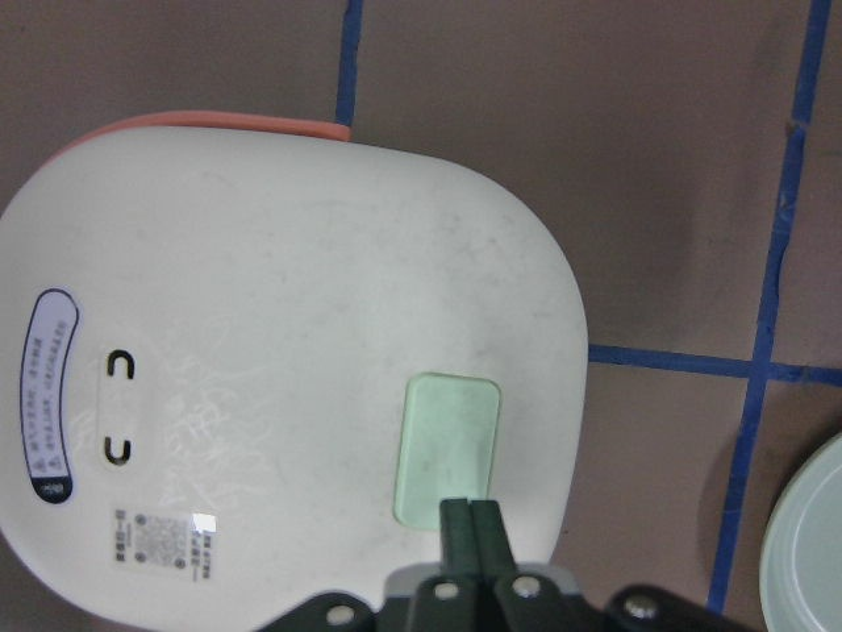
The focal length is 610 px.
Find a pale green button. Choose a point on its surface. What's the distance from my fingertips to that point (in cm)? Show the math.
Where the fingertips would meet: pixel (469, 541), depth ≈ 16.0 cm
Pale green button: pixel (451, 411), depth ≈ 16.6 cm
Ahead = object depth - fingertip depth = 16.6 - 16.0 = 0.6 cm
Right of the fingertips ≈ -0.4 cm
Down from the fingertips ≈ -3.3 cm
Straight-line distance = √(ahead² + right² + down²) = √(0.6² + (-0.4)² + (-3.3)²) = 3.4 cm
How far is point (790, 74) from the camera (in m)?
0.319
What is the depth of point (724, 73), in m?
0.322
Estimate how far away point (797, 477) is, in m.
0.327
